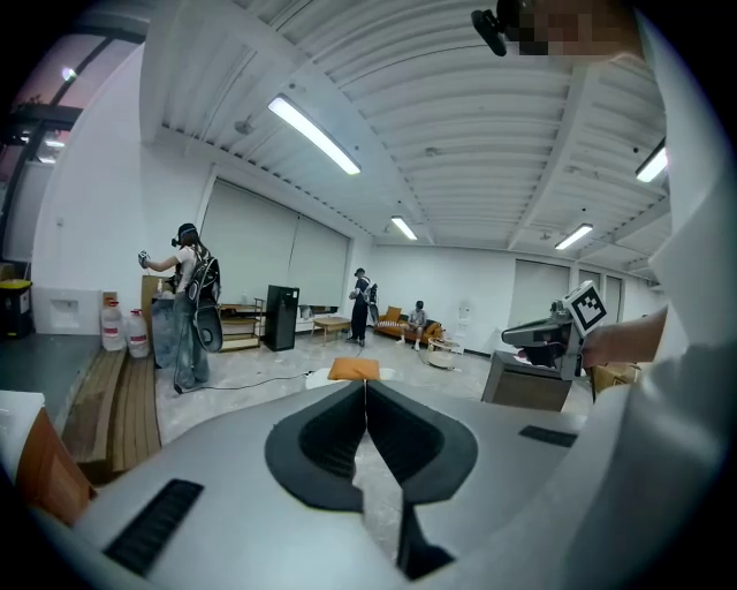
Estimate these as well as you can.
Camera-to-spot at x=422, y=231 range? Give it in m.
4.01 m
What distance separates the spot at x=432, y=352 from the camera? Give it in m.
3.33 m
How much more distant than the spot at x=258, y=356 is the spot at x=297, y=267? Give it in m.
1.21 m
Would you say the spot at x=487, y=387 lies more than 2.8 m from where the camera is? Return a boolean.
false
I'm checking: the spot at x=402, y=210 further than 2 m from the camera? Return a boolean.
true
